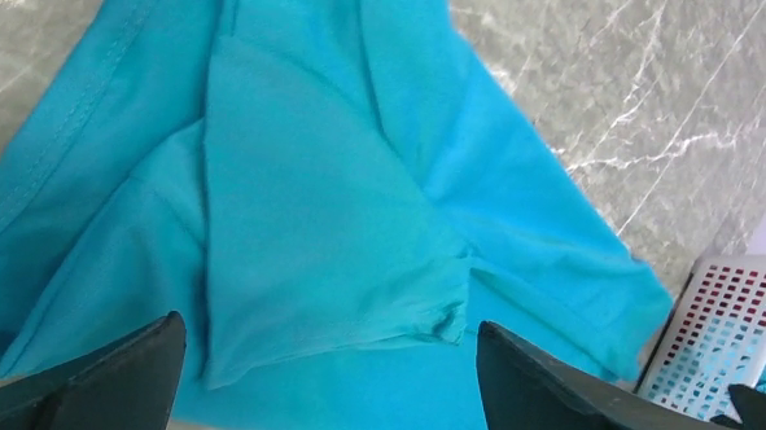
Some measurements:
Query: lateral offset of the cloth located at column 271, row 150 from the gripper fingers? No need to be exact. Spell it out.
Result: left by twenty-seven millimetres
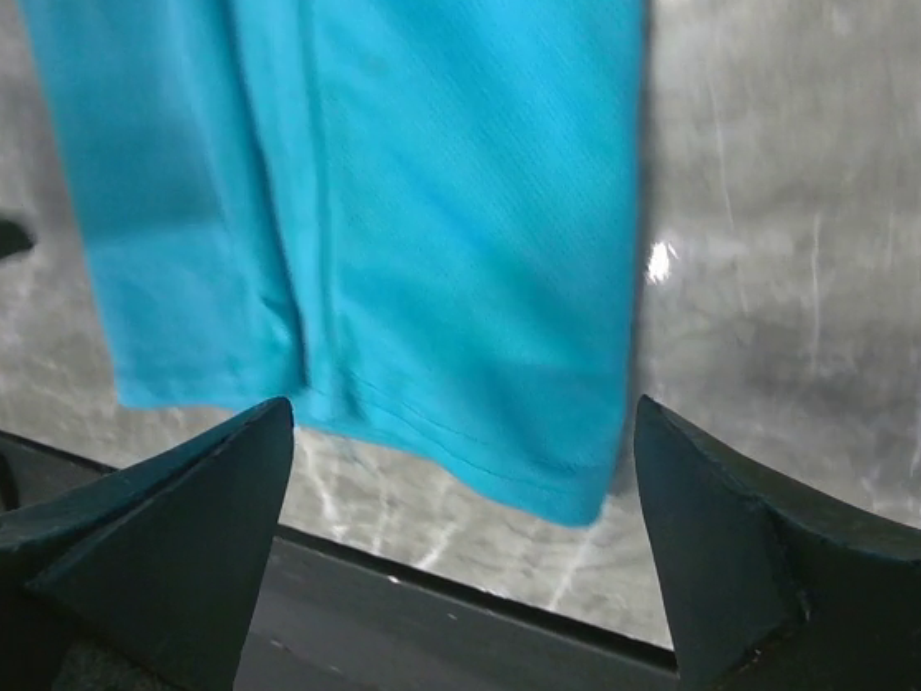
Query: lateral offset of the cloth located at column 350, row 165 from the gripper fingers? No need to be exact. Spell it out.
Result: left by thirty-four millimetres
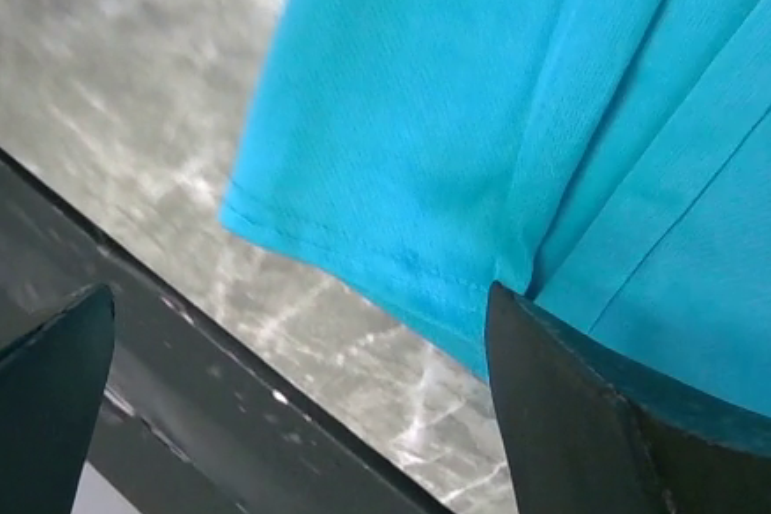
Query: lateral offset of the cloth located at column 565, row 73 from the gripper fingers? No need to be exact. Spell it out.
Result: right by sixty-eight millimetres
